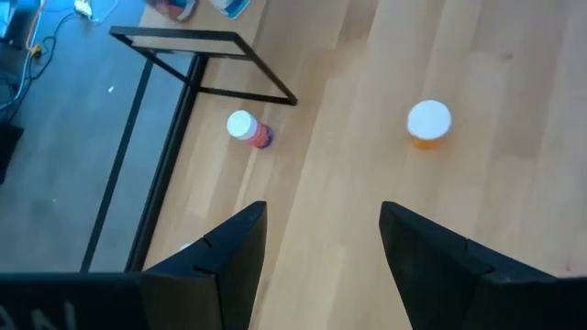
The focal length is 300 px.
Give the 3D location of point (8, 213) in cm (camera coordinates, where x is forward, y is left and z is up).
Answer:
(197.8, 193.3, -30.9)

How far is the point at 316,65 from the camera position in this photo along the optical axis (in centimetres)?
46.6

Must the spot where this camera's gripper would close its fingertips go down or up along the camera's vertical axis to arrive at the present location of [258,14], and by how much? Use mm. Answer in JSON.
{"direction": "up", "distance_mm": 195}

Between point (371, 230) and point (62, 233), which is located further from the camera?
point (62, 233)

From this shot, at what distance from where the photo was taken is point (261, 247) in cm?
10.4

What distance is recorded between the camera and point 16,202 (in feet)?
6.460

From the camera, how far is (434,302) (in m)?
0.072

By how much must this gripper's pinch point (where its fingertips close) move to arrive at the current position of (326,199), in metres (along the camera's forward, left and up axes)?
(0.332, -0.035, -0.029)

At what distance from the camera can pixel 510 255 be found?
0.354 meters

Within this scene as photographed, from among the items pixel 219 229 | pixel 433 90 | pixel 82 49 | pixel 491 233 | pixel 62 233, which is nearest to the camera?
pixel 219 229

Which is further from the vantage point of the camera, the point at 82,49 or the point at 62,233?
the point at 82,49

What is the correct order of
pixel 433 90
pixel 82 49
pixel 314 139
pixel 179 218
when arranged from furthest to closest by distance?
pixel 82 49 > pixel 179 218 > pixel 314 139 > pixel 433 90

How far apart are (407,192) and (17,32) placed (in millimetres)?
3232

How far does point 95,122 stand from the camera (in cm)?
181.7

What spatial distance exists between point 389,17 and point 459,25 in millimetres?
97

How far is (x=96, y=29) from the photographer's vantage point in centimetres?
200.0

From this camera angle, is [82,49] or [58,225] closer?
[58,225]

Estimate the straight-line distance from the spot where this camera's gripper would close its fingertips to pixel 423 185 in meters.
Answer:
0.324

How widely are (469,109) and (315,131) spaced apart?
0.208 m

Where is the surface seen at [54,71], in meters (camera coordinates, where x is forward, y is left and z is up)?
(2.080, 1.712, 0.682)

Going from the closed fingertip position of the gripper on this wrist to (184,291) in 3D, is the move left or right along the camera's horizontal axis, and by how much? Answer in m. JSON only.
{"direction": "left", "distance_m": 0.029}

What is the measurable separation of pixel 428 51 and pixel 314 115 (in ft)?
0.599

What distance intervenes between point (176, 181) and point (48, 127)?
2.081 metres

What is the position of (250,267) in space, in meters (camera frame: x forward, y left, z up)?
(0.091, 0.014, -0.031)

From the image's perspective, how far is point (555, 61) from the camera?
0.355 m

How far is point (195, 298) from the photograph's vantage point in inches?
2.14

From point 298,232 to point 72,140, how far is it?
2023 millimetres
